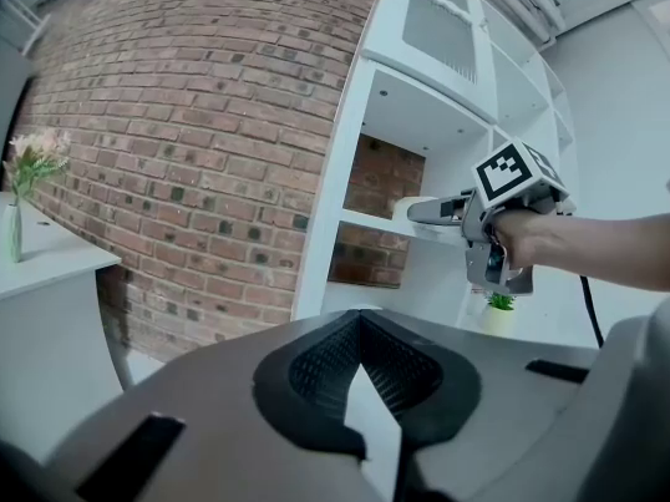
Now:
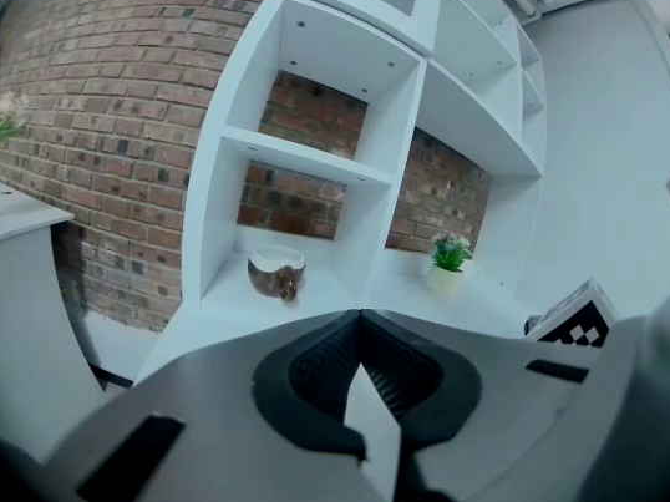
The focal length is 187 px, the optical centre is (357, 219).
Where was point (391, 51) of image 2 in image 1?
[463, 120]
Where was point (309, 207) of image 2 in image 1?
[370, 256]
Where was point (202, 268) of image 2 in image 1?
hidden
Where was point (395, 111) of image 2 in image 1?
[466, 176]
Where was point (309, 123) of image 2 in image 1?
[369, 177]
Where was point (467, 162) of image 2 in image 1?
hidden
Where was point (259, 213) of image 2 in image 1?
hidden
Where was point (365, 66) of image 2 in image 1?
[434, 131]
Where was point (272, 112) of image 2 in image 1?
hidden
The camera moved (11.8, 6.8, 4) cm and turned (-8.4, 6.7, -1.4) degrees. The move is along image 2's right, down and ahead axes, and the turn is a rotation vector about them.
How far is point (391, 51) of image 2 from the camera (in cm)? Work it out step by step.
Same point in image 1: (463, 120)
Lens distortion: too large to triangulate
Estimated depth ≈ 26.8 cm
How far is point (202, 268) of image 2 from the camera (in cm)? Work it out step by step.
Same point in image 1: hidden, so can't triangulate
Estimated depth ≈ 21.4 cm
